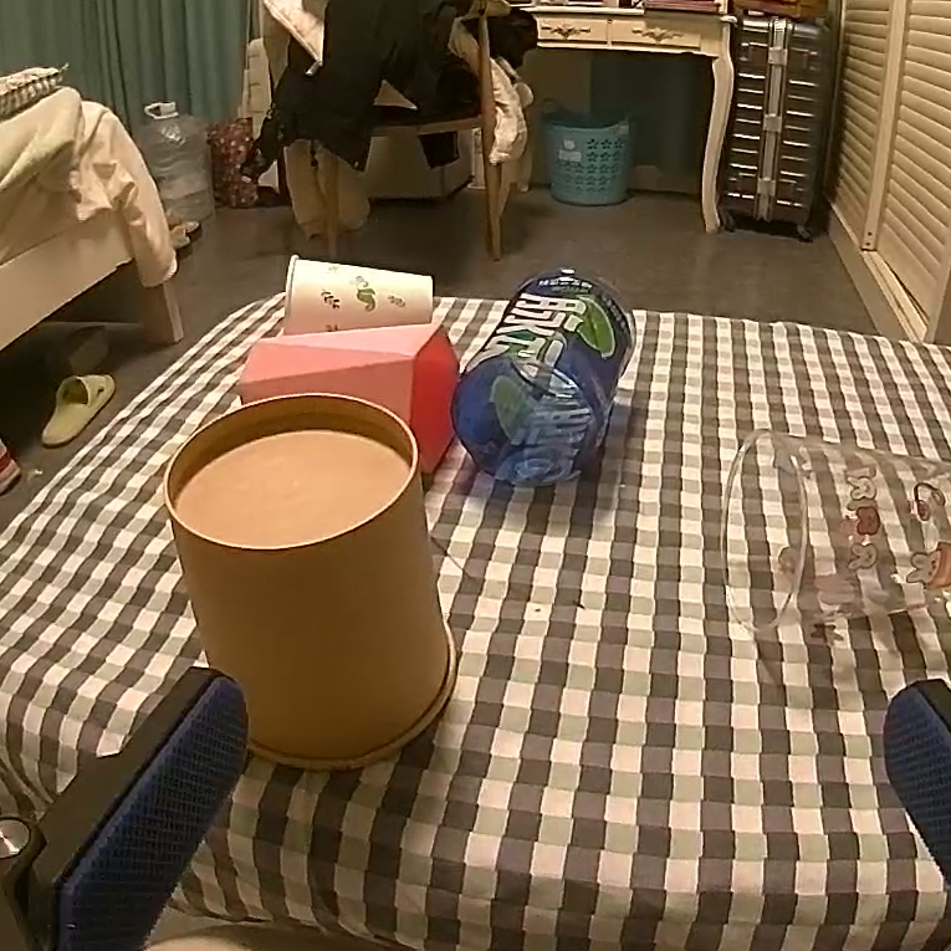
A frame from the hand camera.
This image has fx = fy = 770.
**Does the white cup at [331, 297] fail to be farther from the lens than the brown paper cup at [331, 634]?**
No

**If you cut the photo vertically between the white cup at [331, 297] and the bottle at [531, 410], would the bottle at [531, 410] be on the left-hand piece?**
No

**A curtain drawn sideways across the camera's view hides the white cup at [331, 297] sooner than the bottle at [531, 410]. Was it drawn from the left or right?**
Left

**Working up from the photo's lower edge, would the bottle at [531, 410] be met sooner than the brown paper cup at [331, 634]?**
No

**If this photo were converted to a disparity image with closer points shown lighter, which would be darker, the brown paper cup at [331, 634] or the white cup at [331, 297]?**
The white cup

